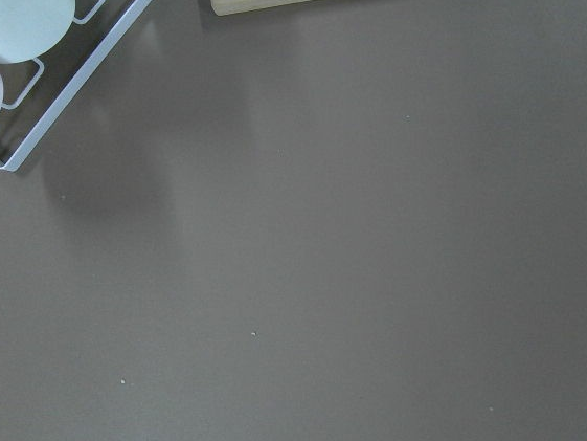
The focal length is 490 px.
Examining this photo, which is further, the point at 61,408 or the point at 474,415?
the point at 61,408

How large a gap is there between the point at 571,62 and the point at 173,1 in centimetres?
31.4

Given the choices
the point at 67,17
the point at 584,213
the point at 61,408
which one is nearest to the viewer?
the point at 67,17

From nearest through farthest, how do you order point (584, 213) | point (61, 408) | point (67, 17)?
point (67, 17)
point (584, 213)
point (61, 408)

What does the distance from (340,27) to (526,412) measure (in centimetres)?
32.6

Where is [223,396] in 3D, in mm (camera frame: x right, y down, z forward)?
(-54, 136, 378)

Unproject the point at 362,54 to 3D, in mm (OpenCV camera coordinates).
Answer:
(54, -129, 379)

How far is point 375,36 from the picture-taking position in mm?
379

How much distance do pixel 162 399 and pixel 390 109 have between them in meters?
0.29

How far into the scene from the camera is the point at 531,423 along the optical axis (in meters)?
0.36

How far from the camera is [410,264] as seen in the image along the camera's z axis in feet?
1.21

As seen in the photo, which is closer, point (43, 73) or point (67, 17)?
point (67, 17)

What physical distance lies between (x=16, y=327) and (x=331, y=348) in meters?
0.25

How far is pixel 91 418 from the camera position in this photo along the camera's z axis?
1.265 ft

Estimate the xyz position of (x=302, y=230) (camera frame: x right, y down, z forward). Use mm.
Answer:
(7, 8, 378)

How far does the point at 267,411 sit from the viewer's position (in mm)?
374

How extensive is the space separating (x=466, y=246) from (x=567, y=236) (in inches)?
3.00

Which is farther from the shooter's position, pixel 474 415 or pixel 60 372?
pixel 60 372

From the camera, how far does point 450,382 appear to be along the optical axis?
363 mm

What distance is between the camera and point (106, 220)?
0.39 m

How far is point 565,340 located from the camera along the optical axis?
14.06 inches

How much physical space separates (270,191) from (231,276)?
7.3 centimetres

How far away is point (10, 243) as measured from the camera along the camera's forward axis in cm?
39.8
